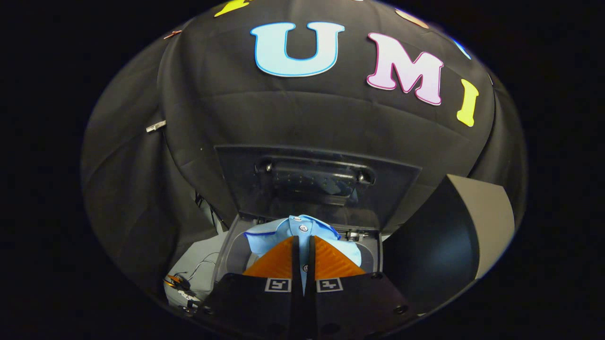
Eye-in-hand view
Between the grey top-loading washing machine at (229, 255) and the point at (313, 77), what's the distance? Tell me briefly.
Just about 28 inches.
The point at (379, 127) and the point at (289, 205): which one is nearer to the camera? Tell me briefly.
Pretty sure it's the point at (289, 205).
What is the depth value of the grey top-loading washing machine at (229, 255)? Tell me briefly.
Looks like 11 inches.
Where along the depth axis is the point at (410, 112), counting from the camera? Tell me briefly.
Depth: 20 inches.
